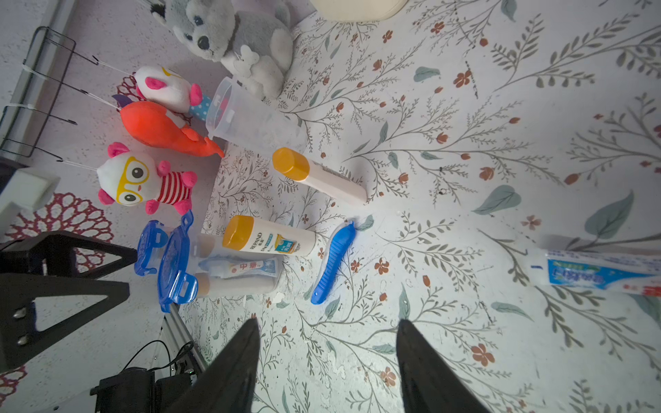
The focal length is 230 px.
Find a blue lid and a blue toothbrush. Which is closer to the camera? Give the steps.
Blue lid: at (152, 237), depth ≈ 39.9 cm
Blue toothbrush: at (343, 237), depth ≈ 28.0 cm
Depths: 28.0 < 39.9
Closer to the camera: blue toothbrush
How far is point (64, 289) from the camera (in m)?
0.188
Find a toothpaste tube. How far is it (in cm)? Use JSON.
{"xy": [577, 270], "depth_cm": 14.6}
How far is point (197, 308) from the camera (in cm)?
54.7
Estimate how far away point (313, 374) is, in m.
0.283
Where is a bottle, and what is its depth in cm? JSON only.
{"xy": [292, 164], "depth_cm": 20.6}
